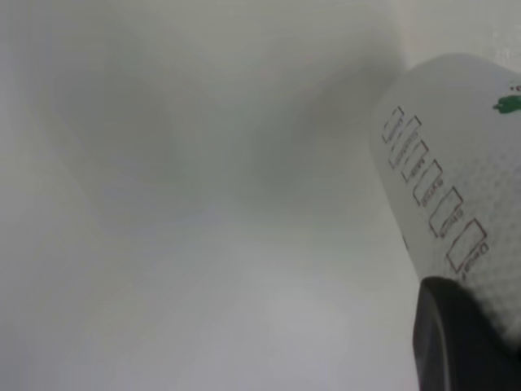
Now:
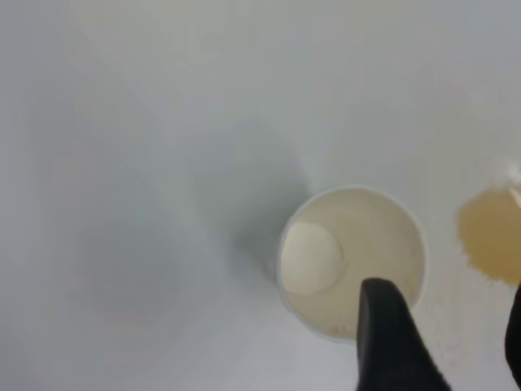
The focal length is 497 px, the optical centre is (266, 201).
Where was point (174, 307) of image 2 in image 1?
[132, 183]
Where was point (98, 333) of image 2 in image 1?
[10, 217]
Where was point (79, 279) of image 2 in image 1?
out of view
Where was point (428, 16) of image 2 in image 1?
out of view
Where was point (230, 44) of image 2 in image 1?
out of view
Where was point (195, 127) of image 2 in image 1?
out of view
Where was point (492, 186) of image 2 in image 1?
out of view
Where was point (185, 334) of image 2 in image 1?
[149, 223]
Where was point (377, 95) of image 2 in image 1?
out of view
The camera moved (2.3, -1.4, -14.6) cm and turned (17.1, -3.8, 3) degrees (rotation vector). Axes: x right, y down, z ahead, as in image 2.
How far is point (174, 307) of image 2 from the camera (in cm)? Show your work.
Match in image 1: (132, 183)
Lens distortion: small
Corrected for the turn = (132, 183) rotated by (-17.1, 3.8, -3) degrees = (166, 340)
Shift in y = 340 − 307 = 33 px
Pixels from centre = 340 − 201 = 139 px
Depth = (focal length × move down − pixels from centre × move ahead) / shift = (497 × (-1.4) − 139 × (-14.6)) / 33 = (-695.8 − (-2029.4)) / 33 = 1333.6 / 33 = 40.4 cm
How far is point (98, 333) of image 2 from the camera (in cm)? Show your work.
Match in image 1: (10, 217)
Lens distortion: small
Corrected for the turn = (10, 217) rotated by (-17.1, 3.8, -3) degrees = (42, 382)
Shift in x = 42 − 98 = -56 px
Pixels from centre = 42 − 266 = -224 px
Depth = (focal length × move right − pixels from centre × move ahead) / shift = (497 × 2.3 − (-224) × (-14.6)) / (-56) = (1143.1 − 3270.4) / (-56) = -2127.3 / (-56) = 38.0 cm
